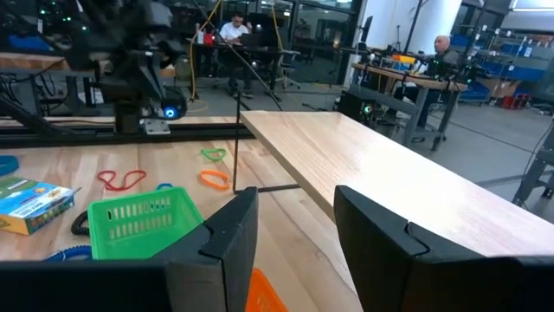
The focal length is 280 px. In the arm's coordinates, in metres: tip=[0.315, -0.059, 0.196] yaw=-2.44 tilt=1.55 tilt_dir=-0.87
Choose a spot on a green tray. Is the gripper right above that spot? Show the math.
Green tray: at (139, 222)
Going straight down, the gripper lands: below the picture
Error right in the picture ≈ -0.171 m
Error up in the picture ≈ 0.210 m
Picture right, in the arm's axes = (cos(yaw), sin(yaw)) = (cos(-2.44), sin(-2.44)) = (-0.764, -0.645)
Picture up, in the arm's axes = (-sin(yaw), cos(yaw)) = (0.645, -0.764)
Move = error right × picture right + error up × picture up = -0.171 × (-0.764, -0.645) + 0.210 × (0.645, -0.764) = (0.266, -0.050) m
New position = tip + move = (0.315, -0.059) + (0.266, -0.050) = (0.581, -0.109) m
Distance to move = √(0.266² + (-0.050)²) = 0.271 m
Lined up (within 0.02 m)? 0.271 ≥ 0.02, so no
